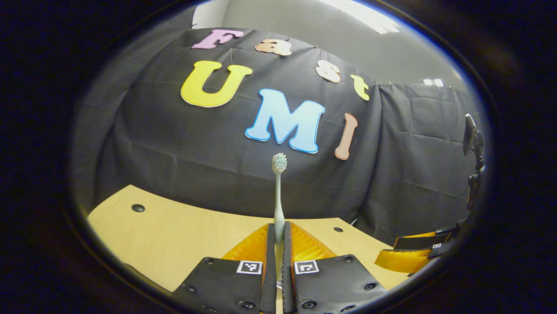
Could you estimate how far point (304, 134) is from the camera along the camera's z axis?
730 millimetres

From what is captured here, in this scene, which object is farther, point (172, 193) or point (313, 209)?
point (313, 209)

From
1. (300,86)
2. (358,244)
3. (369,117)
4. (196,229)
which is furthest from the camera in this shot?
(369,117)

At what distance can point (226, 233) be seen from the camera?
1.350ft

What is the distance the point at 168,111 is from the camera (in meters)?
0.49

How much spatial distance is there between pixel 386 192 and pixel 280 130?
0.87 m

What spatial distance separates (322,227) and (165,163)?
0.89 m

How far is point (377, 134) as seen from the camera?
35.31 inches

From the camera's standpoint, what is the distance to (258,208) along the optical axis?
2.295 ft

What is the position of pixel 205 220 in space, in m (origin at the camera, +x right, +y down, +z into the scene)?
(-0.291, 0.264, 0.451)

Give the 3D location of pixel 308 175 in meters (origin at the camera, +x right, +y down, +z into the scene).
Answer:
(0.164, 0.093, 0.756)

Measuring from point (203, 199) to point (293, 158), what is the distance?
52.4cm

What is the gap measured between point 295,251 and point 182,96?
30.96 inches

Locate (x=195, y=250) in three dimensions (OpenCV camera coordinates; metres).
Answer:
(-0.241, 0.290, 0.264)

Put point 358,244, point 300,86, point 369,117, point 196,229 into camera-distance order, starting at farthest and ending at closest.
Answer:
point 369,117, point 300,86, point 358,244, point 196,229

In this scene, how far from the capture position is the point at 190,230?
34.5 cm

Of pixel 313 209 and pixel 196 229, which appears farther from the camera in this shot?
pixel 313 209

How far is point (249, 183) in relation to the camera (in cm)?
66.9

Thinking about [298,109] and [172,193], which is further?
[298,109]

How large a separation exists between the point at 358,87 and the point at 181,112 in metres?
1.23

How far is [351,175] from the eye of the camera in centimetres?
86.3

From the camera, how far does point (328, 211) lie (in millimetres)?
840

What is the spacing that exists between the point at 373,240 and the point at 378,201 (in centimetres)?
37.5
